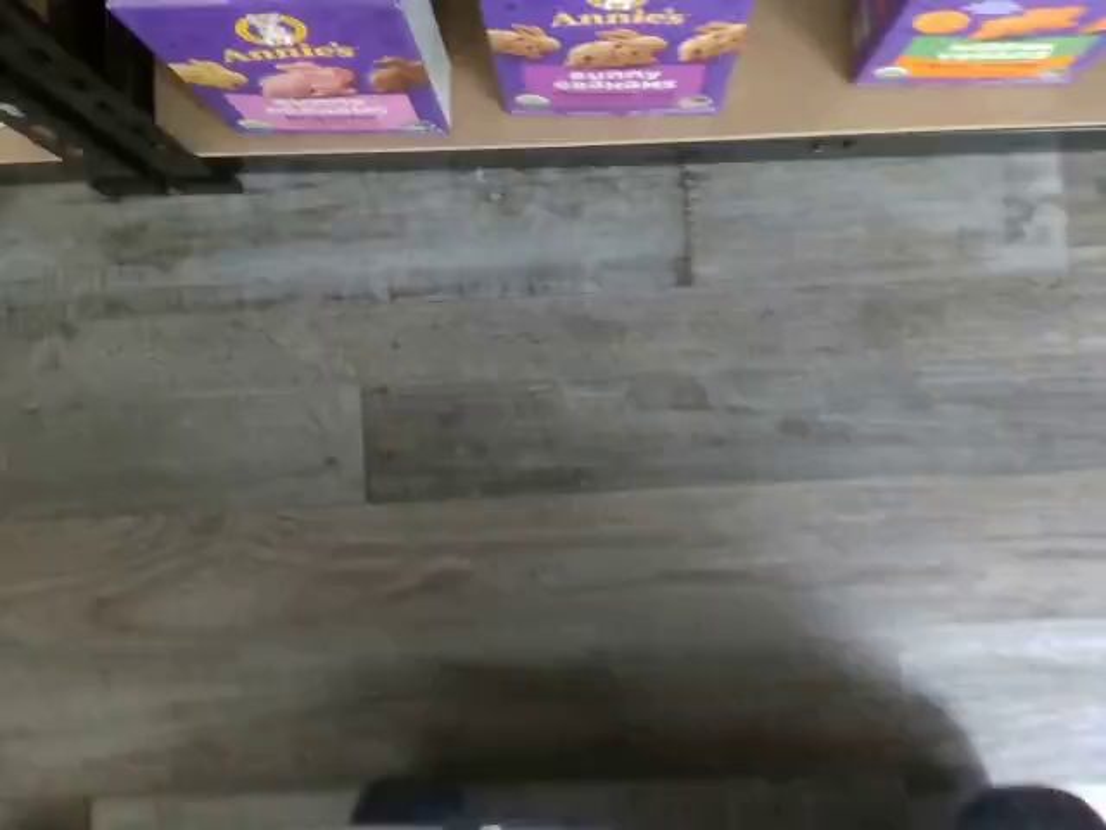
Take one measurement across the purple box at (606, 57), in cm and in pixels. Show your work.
True size ≈ 13.6 cm
Opposite edges: (495, 57), (737, 57)
Size in pixels = 737 - 495 = 242 px
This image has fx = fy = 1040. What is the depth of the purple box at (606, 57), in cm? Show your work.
Depth = focal length · true size / size in pixels = 1040 · 13.6 / 242 = 58.4 cm
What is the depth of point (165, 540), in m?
0.747
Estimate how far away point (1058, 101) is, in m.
0.682
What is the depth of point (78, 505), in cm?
75.0
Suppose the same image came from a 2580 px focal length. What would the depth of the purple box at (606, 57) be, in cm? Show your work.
Depth = focal length · true size / size in pixels = 2580 · 13.6 / 242 = 145.0 cm
